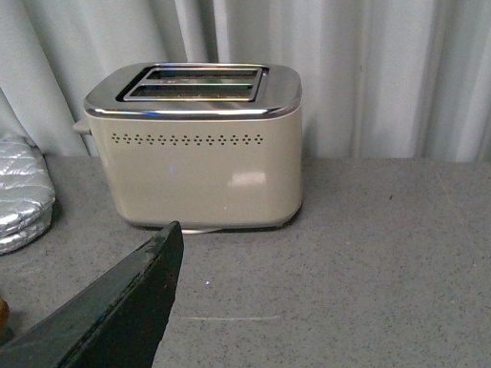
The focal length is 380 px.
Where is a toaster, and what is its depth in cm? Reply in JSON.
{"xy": [199, 153], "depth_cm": 42.4}
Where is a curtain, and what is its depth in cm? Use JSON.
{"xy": [423, 28], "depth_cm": 53.7}
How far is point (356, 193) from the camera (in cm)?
57.2
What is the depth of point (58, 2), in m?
0.56
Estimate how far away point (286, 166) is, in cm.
45.3
